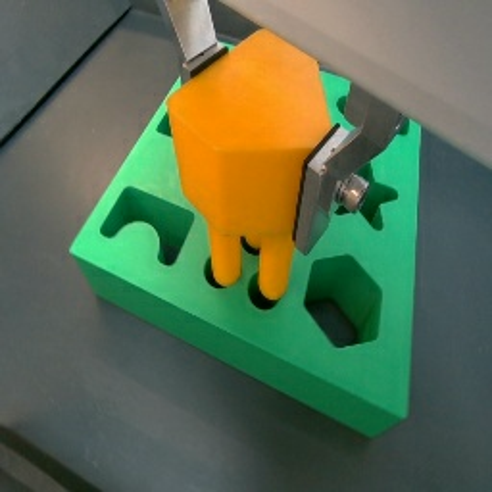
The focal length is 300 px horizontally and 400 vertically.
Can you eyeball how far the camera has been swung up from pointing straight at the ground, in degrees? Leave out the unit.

34

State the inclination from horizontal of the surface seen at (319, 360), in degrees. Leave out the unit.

0

